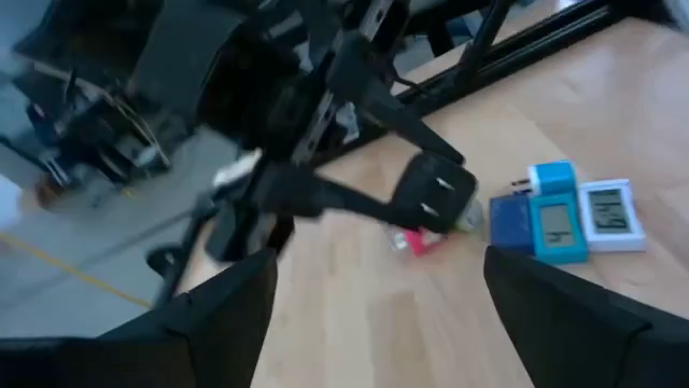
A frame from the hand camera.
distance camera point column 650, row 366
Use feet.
Roughly 0.2 feet
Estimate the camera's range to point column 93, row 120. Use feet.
Roughly 12.5 feet
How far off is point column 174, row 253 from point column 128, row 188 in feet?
Roughly 14.6 feet
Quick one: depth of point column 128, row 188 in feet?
Roughly 14.1 feet
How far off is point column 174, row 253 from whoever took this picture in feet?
Roughly 1.8 feet
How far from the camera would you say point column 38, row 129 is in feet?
Roughly 12.1 feet
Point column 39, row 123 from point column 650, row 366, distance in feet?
Roughly 16.4 feet
